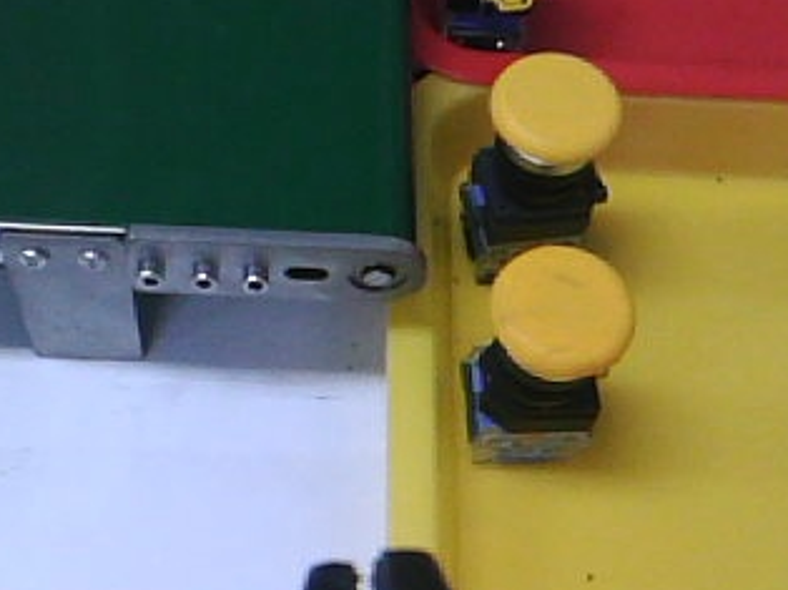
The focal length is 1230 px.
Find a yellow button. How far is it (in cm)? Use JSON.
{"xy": [563, 307], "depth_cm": 31.7}
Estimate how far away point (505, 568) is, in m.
0.359
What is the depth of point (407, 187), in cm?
34.4
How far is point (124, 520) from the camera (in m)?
0.360
